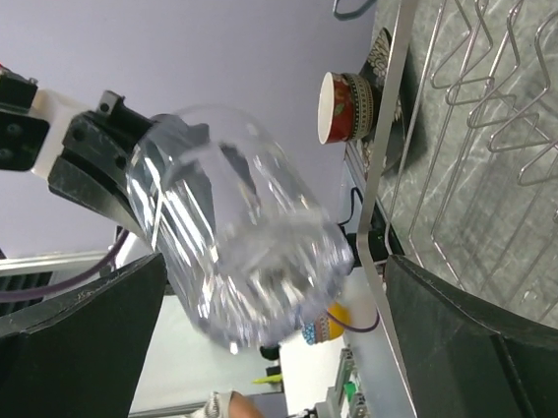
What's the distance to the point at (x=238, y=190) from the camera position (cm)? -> About 16.1 cm
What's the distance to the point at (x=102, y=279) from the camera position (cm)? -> About 11.0 cm
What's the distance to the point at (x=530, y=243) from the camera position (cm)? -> About 33.0 cm
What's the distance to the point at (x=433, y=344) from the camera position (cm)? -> About 9.8 cm
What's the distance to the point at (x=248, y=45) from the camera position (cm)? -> About 71.7 cm
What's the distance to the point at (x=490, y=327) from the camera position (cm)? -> About 7.5 cm
